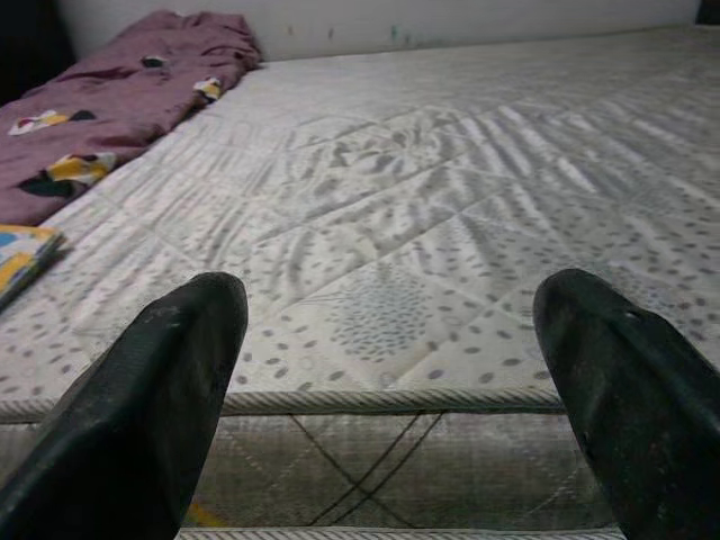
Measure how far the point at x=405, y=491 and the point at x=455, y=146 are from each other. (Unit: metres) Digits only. 0.440
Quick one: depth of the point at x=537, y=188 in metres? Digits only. 0.442
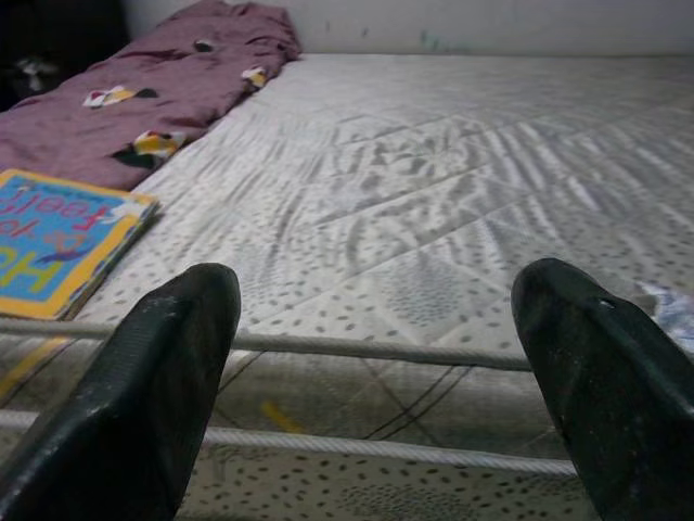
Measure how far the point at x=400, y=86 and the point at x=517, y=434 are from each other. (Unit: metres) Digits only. 0.887
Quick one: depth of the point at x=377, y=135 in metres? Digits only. 0.723
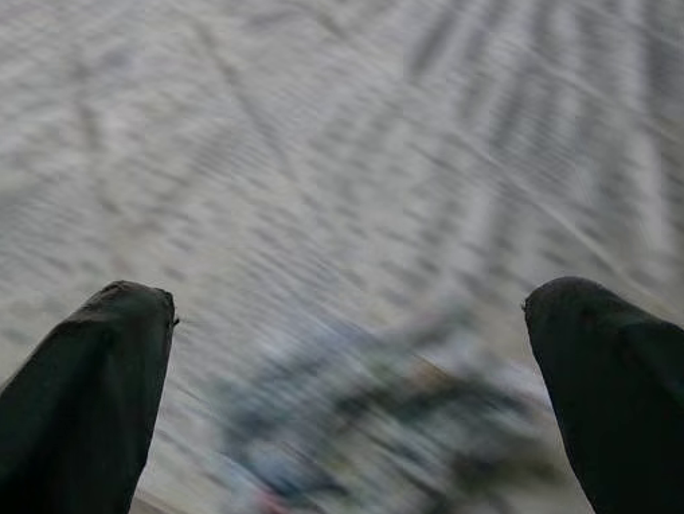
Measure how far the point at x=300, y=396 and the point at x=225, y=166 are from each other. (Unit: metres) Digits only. 0.152
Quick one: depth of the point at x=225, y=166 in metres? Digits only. 0.296
